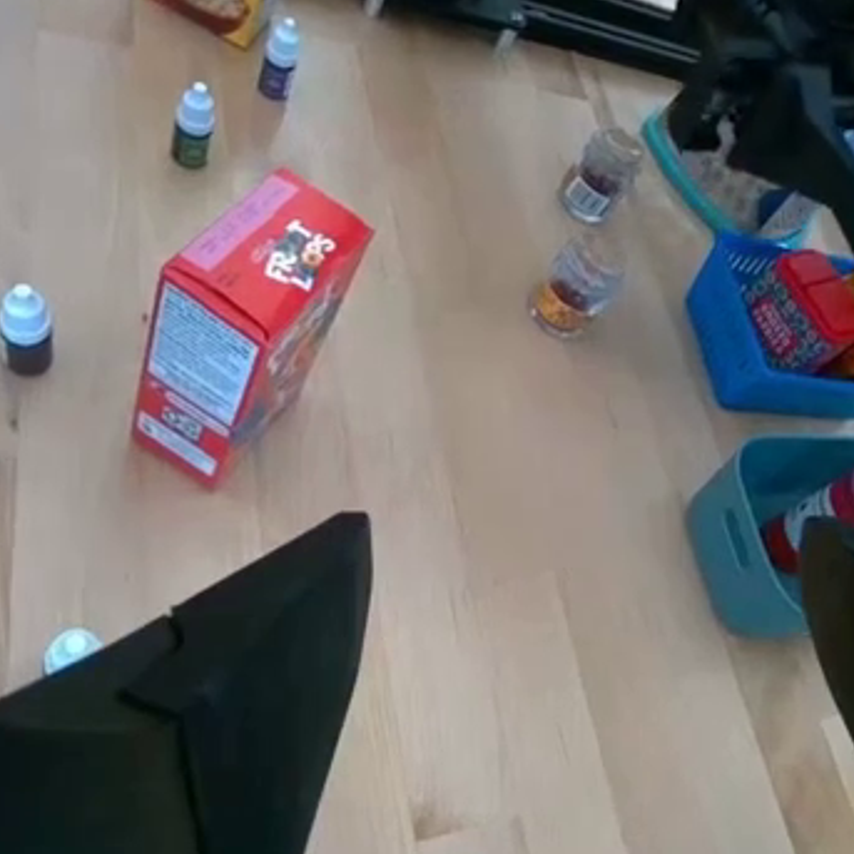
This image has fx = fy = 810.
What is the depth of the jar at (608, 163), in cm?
52.0
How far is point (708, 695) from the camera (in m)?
0.413
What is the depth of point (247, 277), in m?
0.269
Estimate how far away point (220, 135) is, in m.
0.456
